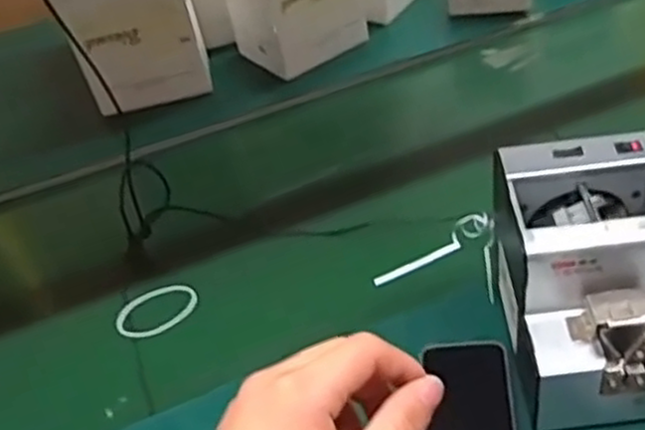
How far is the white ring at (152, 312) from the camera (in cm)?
71.5
